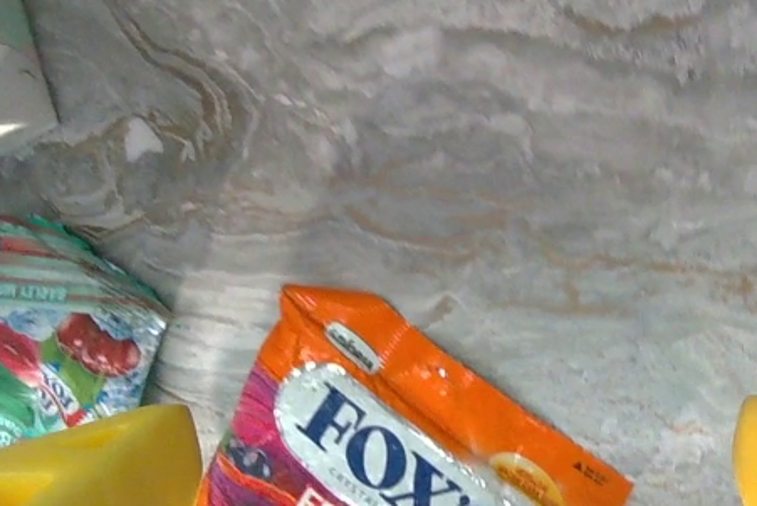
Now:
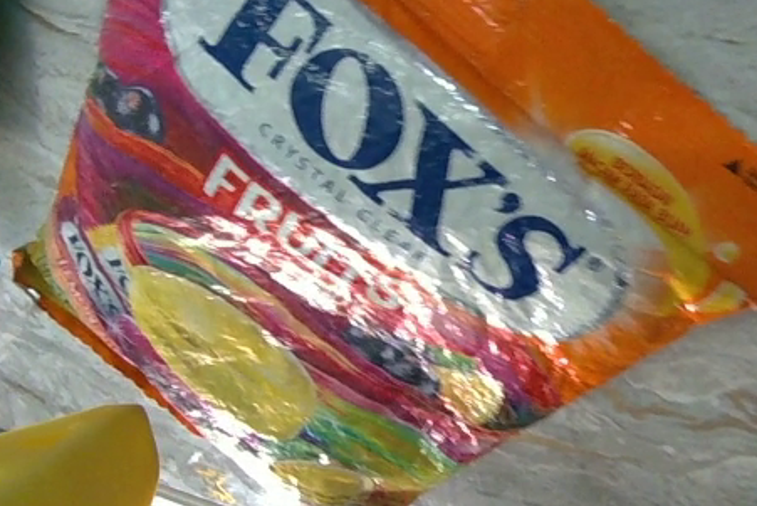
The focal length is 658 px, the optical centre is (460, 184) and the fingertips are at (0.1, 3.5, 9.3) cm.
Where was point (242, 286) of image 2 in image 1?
out of view
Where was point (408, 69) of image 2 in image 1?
[406, 434]
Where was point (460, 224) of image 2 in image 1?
out of view
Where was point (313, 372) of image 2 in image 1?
out of view
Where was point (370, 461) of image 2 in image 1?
out of view
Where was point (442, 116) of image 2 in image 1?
[425, 457]
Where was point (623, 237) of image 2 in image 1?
out of view
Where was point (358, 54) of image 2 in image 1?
[381, 428]
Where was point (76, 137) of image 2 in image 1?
[209, 478]
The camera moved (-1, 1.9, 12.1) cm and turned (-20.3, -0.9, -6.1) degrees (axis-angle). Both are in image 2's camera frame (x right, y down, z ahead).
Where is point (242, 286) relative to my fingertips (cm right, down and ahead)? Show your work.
Match in image 1: out of view, so can't triangulate
Estimated depth ~ 13.8 cm
Right of the camera = (x - centre x) * depth / focal length = (242 - 460) * 13.8 / 658 = -4.6 cm
Down from the camera = (y - centre y) * depth / focal length = (286 - 184) * 13.8 / 658 = 2.1 cm
From the fingertips = (right, down, depth) - fingertips = (-4.6, 2.1, 13.8) - (0.1, 3.5, 9.3) = (-4.7, -1.4, 4.5) cm
Is that point where the fingertips would close? no
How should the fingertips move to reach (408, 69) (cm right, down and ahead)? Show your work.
Match in image 1: (406, 434)
Lens distortion: small
Without the rotation = (406, 434) rotated by (20.3, 0.9, 6.1) degrees = (407, 184)
Disparity in y = 184 - 69 = 115 px
Pixels from centre = 184 - 184 = 0 px
Depth = (focal length * move down - pixels from centre * move ahead) / disparity = (658 * 1.9 - 0 * 12.1) / 115 = (1250.2 - 0) / 115 = 1250.2 / 115 = 10.9 cm
Right of the camera = (x - centre x) * depth / focal length = (408 - 460) * 10.9 / 658 = -0.9 cm
Down from the camera = (y - centre y) * depth / focal length = (69 - 184) * 10.9 / 658 = -1.9 cm
From the fingertips = (right, down, depth) - fingertips = (-0.9, -1.9, 10.9) - (0.1, 3.5, 9.3) = (-1.0, -5.4, 1.6) cm
Is that point where the fingertips would close? no
